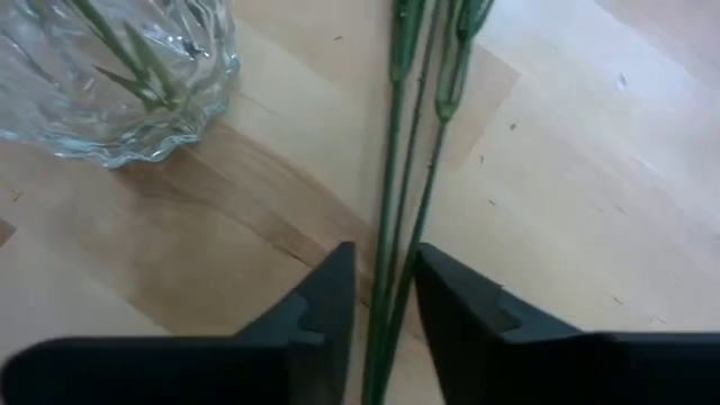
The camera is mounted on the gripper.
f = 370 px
the spot at <291, 123> range from camera (meters) ... 0.122
the spot at <637, 143> depth (from camera) (meters) ... 0.143
the spot at <696, 168> / the spot at <637, 143> distance (meters) ... 0.028
the spot at <696, 168> range from camera (meters) ... 0.146
